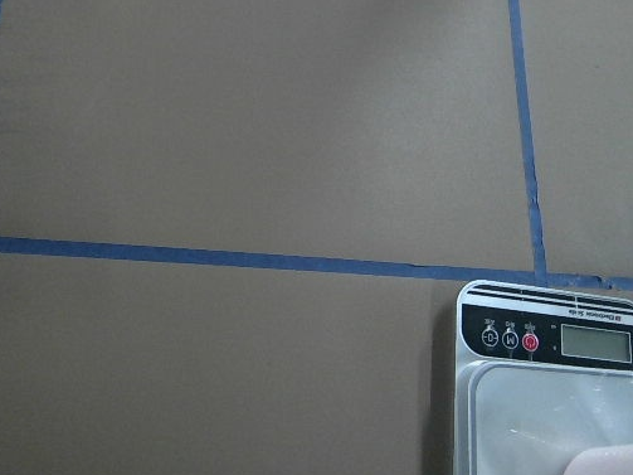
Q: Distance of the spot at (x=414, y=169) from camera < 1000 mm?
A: Yes.
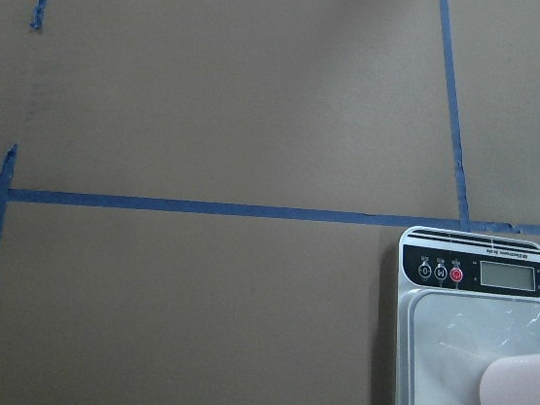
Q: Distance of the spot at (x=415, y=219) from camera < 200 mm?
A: No.
